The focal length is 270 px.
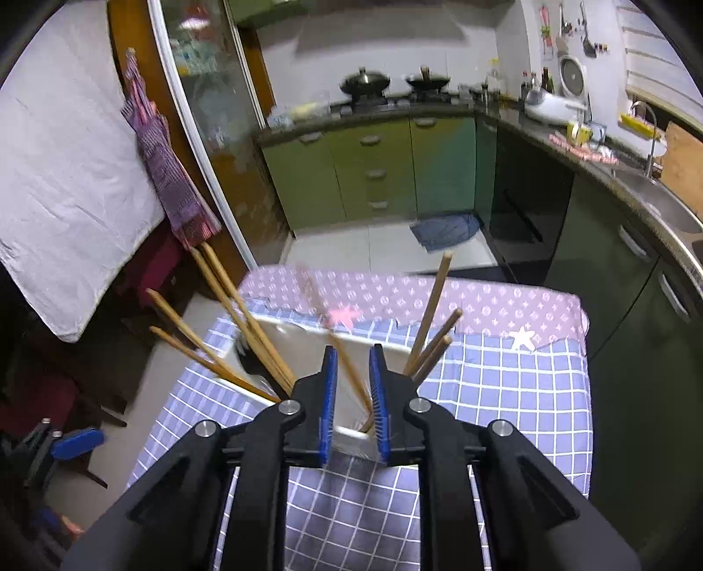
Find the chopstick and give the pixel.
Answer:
(346, 365)

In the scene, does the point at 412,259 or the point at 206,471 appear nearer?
the point at 206,471

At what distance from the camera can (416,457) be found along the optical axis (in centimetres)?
6.5

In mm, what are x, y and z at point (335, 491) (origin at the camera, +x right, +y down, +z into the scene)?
(-14, 216, 231)

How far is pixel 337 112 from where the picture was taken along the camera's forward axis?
1419 millimetres

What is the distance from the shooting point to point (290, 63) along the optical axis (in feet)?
4.569

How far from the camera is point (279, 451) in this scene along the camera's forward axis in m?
0.061

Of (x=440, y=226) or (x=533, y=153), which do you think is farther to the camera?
(x=440, y=226)

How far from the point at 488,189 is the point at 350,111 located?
0.931 meters

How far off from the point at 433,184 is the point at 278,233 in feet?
3.434

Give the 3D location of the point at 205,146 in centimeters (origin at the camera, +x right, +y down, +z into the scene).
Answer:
(-62.2, -62.6, 93.4)

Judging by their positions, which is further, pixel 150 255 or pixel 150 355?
pixel 150 355

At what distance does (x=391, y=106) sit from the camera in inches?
51.28

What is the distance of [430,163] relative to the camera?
1.446 m

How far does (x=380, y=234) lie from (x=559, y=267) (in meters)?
1.190

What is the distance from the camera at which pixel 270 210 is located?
1.581 metres

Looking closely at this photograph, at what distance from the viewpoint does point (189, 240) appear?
1181 millimetres

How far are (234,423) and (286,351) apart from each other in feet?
0.601
